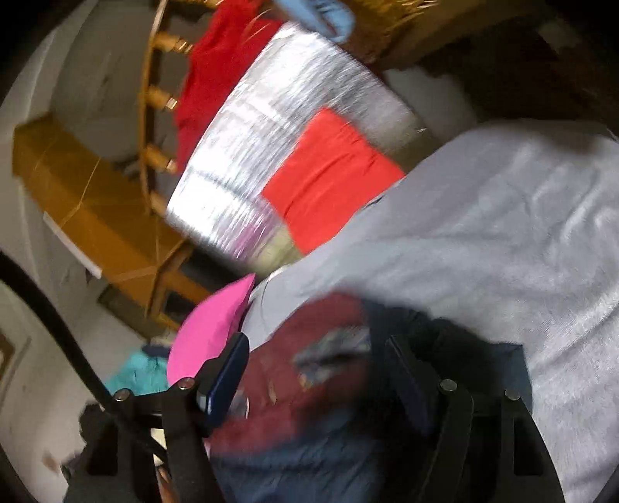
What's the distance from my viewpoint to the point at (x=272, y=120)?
70.0 centimeters.
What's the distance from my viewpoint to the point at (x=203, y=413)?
6.7 centimeters.
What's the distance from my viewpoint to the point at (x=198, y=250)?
106.9 centimeters.
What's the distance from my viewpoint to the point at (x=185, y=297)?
97.4 centimeters.
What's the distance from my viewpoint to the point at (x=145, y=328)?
356.0 centimeters.
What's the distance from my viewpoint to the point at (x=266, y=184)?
84.7 centimeters.
